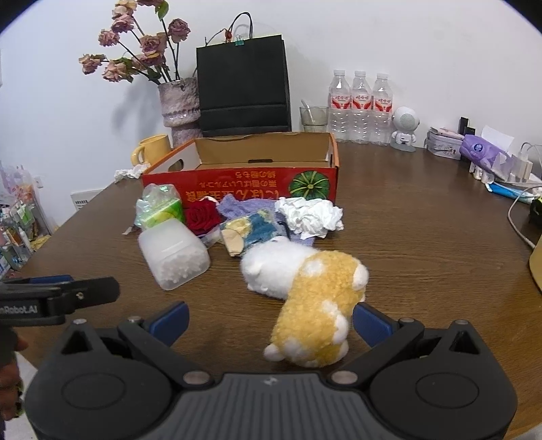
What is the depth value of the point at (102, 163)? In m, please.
About 0.949 m.
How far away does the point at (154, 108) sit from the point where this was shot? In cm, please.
About 77.0 cm.
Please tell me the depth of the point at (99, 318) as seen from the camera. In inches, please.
About 9.1 in.
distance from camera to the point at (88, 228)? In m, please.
About 0.407 m.
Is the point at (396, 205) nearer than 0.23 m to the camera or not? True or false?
False.
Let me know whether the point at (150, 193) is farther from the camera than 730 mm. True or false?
False.
